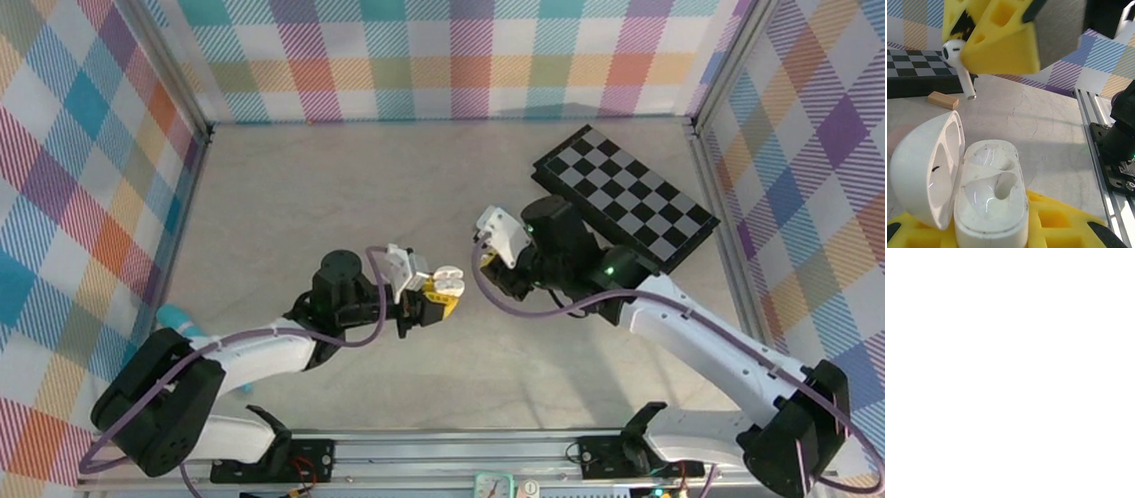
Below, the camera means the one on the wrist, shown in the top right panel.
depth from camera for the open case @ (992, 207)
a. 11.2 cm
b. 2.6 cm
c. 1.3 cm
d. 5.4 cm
d. 5.4 cm
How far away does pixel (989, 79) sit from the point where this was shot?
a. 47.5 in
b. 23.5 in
b. 23.5 in
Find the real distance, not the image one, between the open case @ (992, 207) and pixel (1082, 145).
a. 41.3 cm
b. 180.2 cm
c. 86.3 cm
a. 41.3 cm
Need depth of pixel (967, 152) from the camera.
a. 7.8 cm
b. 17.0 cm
a. 7.8 cm
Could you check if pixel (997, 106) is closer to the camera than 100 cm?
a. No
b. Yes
b. Yes
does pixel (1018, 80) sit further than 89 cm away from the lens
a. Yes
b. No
b. No
